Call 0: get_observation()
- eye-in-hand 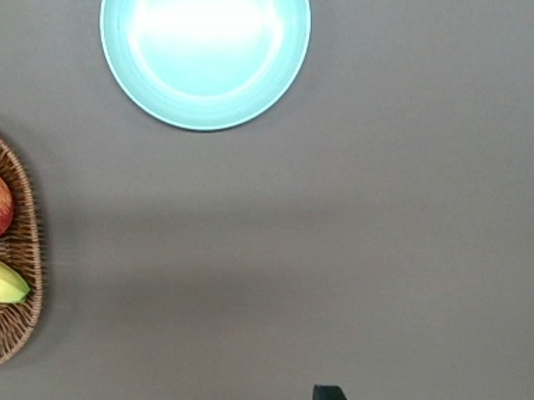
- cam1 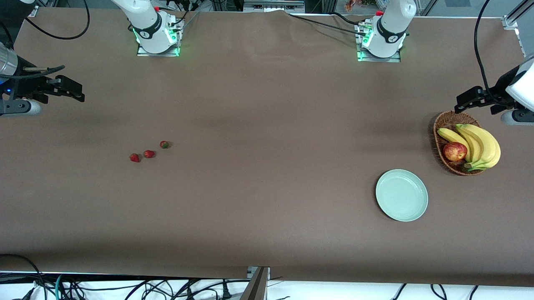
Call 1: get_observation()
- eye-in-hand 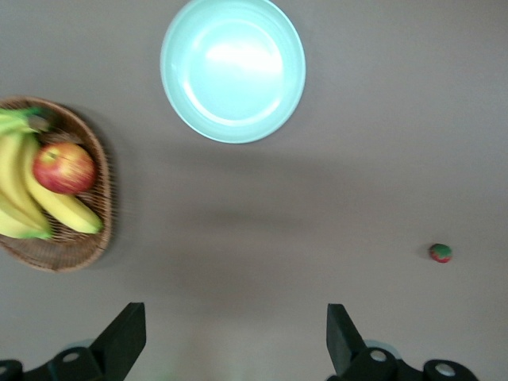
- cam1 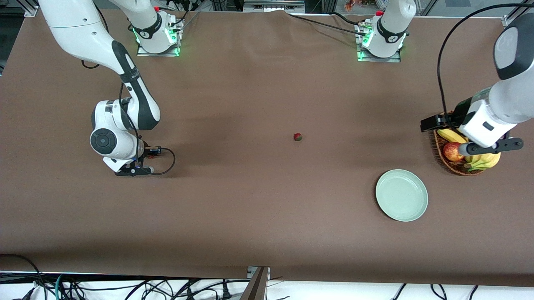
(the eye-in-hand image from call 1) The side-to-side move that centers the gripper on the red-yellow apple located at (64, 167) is 25.2 cm left.
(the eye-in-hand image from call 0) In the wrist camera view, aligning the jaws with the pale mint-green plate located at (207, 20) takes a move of 2.9 cm right and 19.5 cm up.
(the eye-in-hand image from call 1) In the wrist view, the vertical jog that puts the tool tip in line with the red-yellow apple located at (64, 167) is 7.5 cm up.
